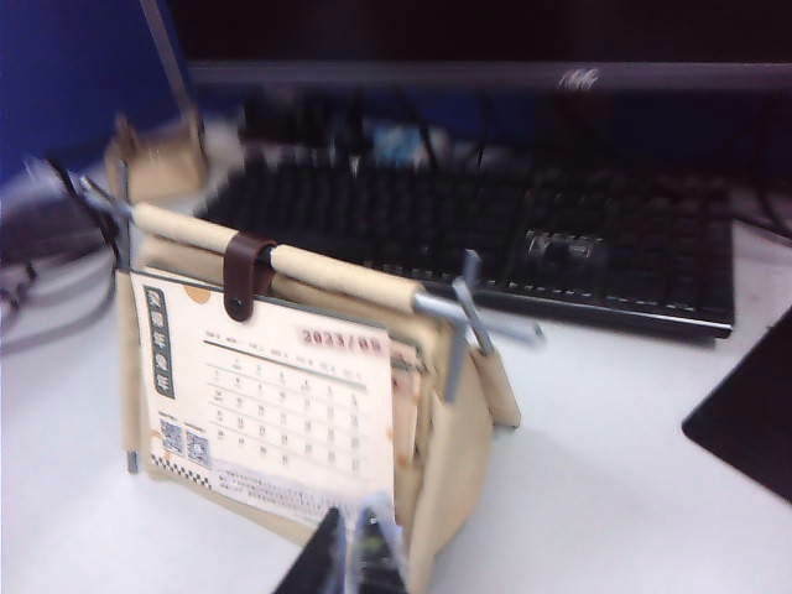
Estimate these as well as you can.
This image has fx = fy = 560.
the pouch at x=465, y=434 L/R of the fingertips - Right.
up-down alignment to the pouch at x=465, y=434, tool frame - Down: 93 mm.
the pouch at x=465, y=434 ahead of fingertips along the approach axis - 110 mm.
